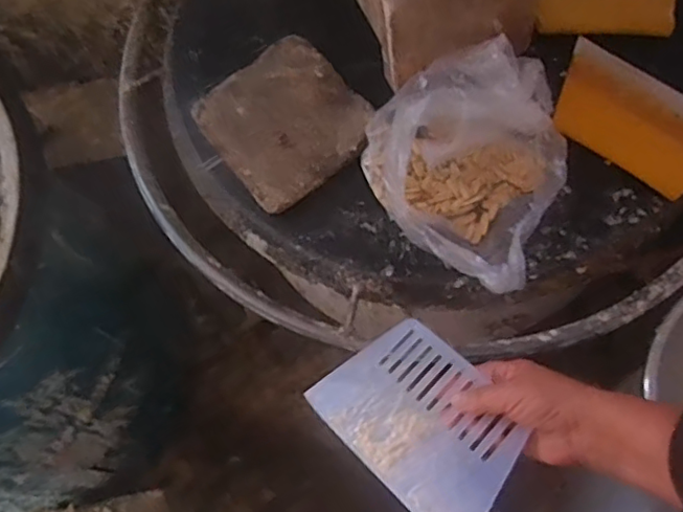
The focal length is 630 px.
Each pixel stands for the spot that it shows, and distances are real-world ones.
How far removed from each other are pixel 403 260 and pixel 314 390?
0.155 m

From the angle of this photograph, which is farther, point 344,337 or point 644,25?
point 644,25

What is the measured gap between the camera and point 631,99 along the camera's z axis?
0.655 m

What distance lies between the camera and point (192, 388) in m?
1.377

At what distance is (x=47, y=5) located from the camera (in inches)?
46.46

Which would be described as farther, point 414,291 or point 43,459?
point 43,459

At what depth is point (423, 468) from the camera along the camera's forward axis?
495mm

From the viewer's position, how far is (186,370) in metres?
1.380

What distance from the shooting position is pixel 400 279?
61.6cm

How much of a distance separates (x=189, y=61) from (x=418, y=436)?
1.621 ft

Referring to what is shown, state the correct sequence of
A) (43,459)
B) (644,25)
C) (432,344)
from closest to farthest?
1. (432,344)
2. (644,25)
3. (43,459)

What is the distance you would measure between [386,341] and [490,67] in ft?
0.901

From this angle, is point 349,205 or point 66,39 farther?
point 66,39

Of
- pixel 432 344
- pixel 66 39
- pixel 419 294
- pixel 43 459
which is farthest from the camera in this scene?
pixel 66 39

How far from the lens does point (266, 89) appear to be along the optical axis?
70.2 cm

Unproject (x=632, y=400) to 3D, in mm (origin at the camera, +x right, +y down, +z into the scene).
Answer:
(207, 103, 427)

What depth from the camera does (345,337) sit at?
623mm

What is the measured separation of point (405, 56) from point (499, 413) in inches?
13.89

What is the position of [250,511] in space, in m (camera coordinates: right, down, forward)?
(-0.181, 0.522, 1.311)

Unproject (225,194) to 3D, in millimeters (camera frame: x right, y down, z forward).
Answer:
(-120, -65, 681)

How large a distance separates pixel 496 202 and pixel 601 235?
4.40 inches

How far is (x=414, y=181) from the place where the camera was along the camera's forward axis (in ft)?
2.063

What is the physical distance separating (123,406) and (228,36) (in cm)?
66.1
